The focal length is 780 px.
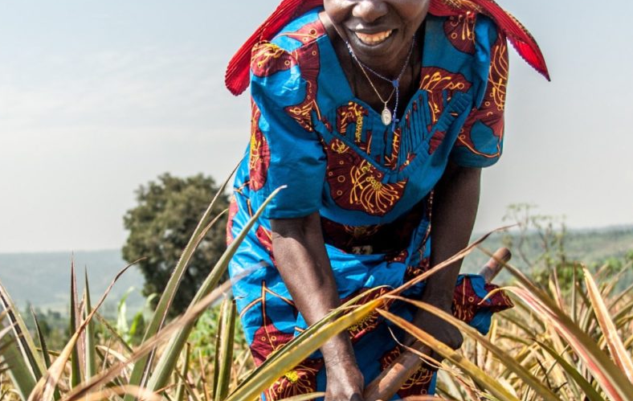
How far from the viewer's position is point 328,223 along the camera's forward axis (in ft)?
7.67

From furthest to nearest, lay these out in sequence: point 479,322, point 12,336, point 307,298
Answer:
point 479,322 > point 307,298 > point 12,336

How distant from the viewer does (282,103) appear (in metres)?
2.08

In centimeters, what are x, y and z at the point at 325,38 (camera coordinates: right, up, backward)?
(2, 42, -211)

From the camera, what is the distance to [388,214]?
2.30m

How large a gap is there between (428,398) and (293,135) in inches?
42.0

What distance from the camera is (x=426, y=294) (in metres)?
2.16

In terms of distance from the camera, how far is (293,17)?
231 centimetres

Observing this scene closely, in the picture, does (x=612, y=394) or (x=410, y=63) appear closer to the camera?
(x=612, y=394)

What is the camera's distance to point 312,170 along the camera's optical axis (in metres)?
2.06

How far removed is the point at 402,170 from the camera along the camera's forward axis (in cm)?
223

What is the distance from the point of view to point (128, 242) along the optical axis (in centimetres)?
5225

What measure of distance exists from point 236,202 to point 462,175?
0.66 meters

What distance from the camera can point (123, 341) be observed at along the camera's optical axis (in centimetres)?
267

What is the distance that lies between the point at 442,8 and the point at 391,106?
1.03 ft

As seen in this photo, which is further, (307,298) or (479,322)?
(479,322)

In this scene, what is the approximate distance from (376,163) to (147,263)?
48.8 m

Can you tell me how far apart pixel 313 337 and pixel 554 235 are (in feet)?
20.2

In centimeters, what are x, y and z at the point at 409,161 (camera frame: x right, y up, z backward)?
(25, 11, -223)

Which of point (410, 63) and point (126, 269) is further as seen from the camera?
point (410, 63)

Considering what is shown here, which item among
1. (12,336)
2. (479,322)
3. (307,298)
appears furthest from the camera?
(479,322)

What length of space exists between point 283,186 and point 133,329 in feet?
12.5

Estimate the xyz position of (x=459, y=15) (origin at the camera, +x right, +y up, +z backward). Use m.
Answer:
(0.39, 0.52, -2.29)
